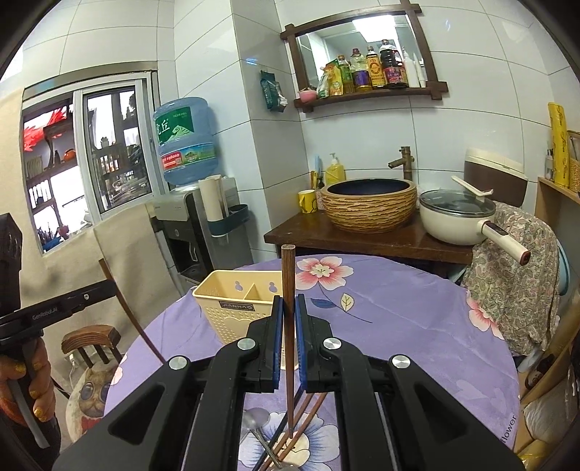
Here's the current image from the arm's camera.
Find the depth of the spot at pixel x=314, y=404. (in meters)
0.252
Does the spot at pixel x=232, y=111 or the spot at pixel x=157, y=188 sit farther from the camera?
spot at pixel x=157, y=188
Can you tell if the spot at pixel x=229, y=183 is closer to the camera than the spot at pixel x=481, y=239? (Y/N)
N
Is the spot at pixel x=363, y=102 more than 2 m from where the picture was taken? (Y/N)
N
